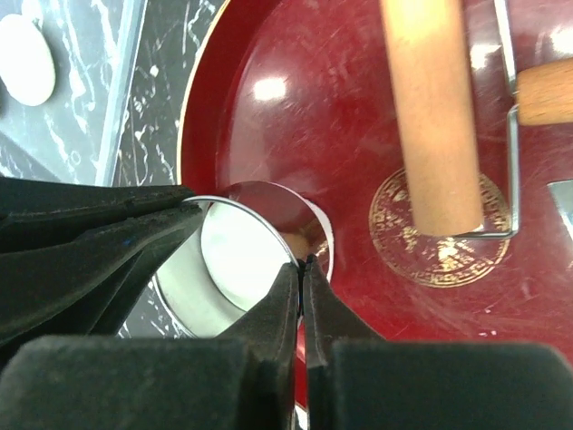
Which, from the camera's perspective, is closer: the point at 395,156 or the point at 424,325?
the point at 395,156

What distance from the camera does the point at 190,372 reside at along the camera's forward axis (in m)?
0.033

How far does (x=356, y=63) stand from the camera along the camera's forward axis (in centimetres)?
19.4

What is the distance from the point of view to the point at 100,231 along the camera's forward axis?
0.385 ft

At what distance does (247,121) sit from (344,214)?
3.14 inches

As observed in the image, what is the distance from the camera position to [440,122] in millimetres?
156

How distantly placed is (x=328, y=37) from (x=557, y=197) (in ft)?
0.430

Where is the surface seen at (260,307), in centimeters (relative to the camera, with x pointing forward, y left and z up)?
(9.8, 0.6, -2.3)

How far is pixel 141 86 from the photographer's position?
0.886 ft

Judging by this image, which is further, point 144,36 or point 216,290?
point 144,36

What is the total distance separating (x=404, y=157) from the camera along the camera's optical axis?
0.568 feet

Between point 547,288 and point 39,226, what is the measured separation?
208 mm

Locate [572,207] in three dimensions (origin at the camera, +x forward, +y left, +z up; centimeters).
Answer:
(16.5, -12.6, 0.3)

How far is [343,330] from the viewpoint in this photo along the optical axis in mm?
83

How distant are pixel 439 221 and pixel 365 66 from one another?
84 mm

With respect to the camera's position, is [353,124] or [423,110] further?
[353,124]

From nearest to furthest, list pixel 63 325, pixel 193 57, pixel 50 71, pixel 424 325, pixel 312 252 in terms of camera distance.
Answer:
pixel 63 325 → pixel 312 252 → pixel 424 325 → pixel 193 57 → pixel 50 71

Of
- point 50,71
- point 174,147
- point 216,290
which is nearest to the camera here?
point 216,290

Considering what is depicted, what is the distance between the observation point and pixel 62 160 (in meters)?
0.338

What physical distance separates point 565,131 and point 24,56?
36.0cm

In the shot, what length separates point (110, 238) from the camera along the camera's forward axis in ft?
0.384

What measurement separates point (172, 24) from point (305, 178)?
124 mm

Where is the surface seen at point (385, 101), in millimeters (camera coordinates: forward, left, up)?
(192, -49, 56)
